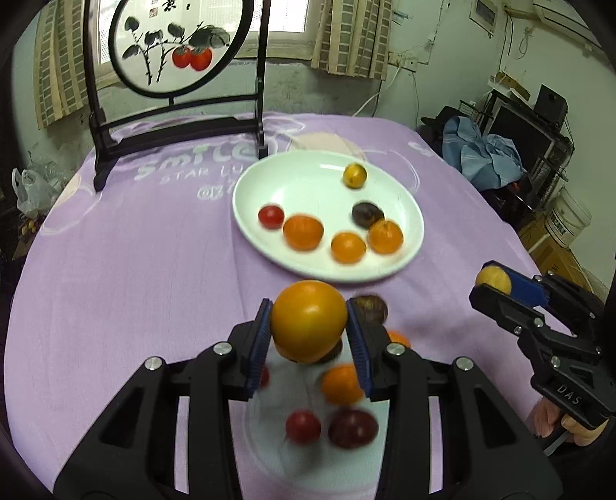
What is the depth value of the large orange-yellow fruit at [308, 321]? Give it in centimeters. Round it.
Answer:
10 cm.
Find which of the white oval plate at [308, 185] and the purple tablecloth at [134, 250] lies farther from the camera.
Answer:
The white oval plate.
If you stretched a string from the spot at pixel [165, 372] straight to the spot at pixel [277, 126], how long would it be? Give it in centimeters. Round it.
Answer:
53 cm.
Let me know how far beyond the spot at pixel [165, 372] the spot at pixel [417, 188] sits along the viewing direction. Give it in centimeters. Round it.
Answer:
32 cm.
Estimate, in the real 3D scene, the distance from the large orange-yellow fruit at [308, 321] to the white oval plate at [308, 185]. Give it in centimeters. Round it.
Answer:
29 cm.
At what distance from the camera does the spot at pixel [293, 232] appear? Give it in centimeters. Round it.
Answer:
25 cm.
The purple tablecloth at [134, 250] and the spot at pixel [417, 188]: distance? Give it in centimeters. Round it.
Answer:
45 cm.
